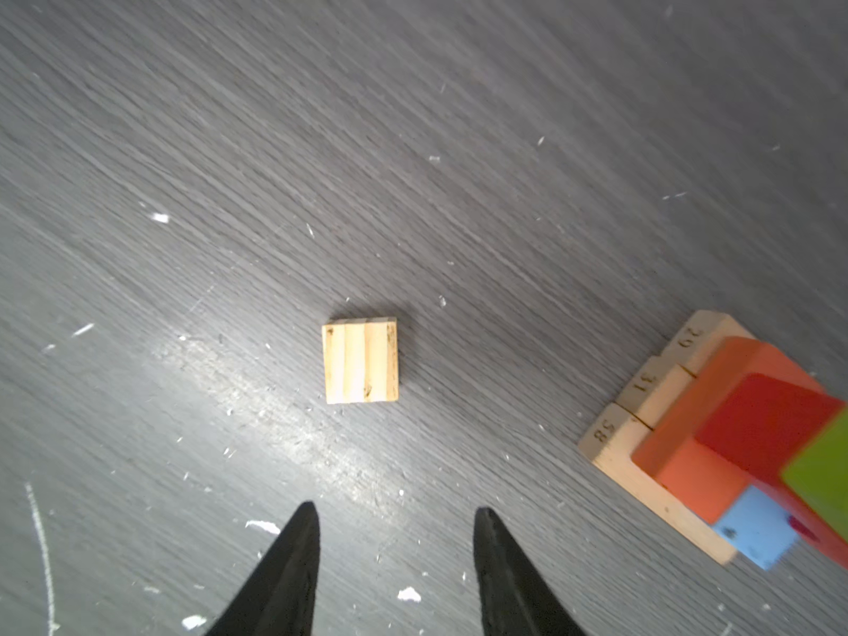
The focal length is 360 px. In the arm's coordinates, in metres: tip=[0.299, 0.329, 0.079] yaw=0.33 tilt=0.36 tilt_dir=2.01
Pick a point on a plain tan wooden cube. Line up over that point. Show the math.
Plain tan wooden cube: pixel (362, 341)
Going straight down, the gripper lands at: (404, 426)
Gap right in the picture ≈ -0.015 m
Gap up in the picture ≈ 0.038 m
Picture right, in the arm's axes = (cos(yaw), sin(yaw)) = (cos(0.33), sin(0.33)) = (0.946, 0.324)
Picture up, in the arm's axes = (-sin(yaw), cos(yaw)) = (-0.324, 0.946)
Move = gap right × picture right + gap up × picture up = -0.015 × (0.946, 0.324) + 0.038 × (-0.324, 0.946) = (-0.027, 0.031) m
New position = tip + move = (0.299, 0.329) + (-0.027, 0.031) = (0.272, 0.360) m
Distance to move = √((-0.027)² + 0.031²) = 0.041 m
Lined up before moving (within 0.02 m)? 0.041 ≥ 0.02, so no
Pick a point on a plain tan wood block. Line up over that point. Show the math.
Plain tan wood block: pixel (659, 382)
Going straight down, the gripper lands at: (404, 426)
Gap right in the picture ≈ 0.100 m
Gap up in the picture ≈ 0.021 m
Picture right, in the arm's axes = (cos(yaw), sin(yaw)) = (cos(0.33), sin(0.33)) = (0.946, 0.324)
Picture up, in the arm's axes = (-sin(yaw), cos(yaw)) = (-0.324, 0.946)
Move = gap right × picture right + gap up × picture up = 0.100 × (0.946, 0.324) + 0.021 × (-0.324, 0.946) = (0.088, 0.052) m
New position = tip + move = (0.299, 0.329) + (0.088, 0.052) = (0.387, 0.381) m
Distance to move = √(0.088² + 0.052²) = 0.102 m
Lined up before moving (within 0.02 m)? 0.102 ≥ 0.02, so no
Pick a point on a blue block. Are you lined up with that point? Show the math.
Blue block: pixel (754, 526)
Going straight down, the gripper lands at: (404, 426)
Gap right in the picture ≈ 0.125 m
Gap up in the picture ≈ -0.023 m
Picture right, in the arm's axes = (cos(yaw), sin(yaw)) = (cos(0.33), sin(0.33)) = (0.946, 0.324)
Picture up, in the arm's axes = (-sin(yaw), cos(yaw)) = (-0.324, 0.946)
Move = gap right × picture right + gap up × picture up = 0.125 × (0.946, 0.324) + (-0.023) × (-0.324, 0.946) = (0.126, 0.019) m
New position = tip + move = (0.299, 0.329) + (0.126, 0.019) = (0.425, 0.348) m
Distance to move = √(0.126² + 0.019²) = 0.127 m
Lined up (within 0.02 m)? 0.127 ≥ 0.02, so no
